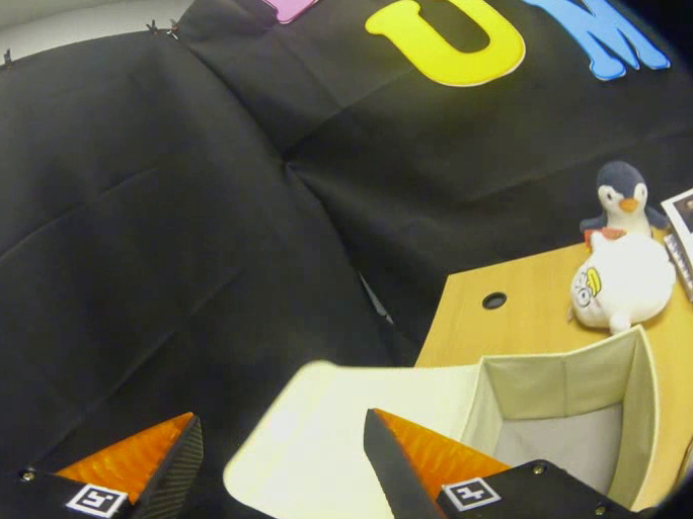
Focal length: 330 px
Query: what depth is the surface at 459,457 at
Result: That's 9.4 cm.
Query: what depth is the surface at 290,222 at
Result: That's 89.8 cm.
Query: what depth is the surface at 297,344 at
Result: That's 82.3 cm.
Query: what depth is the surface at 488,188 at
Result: That's 76.1 cm.
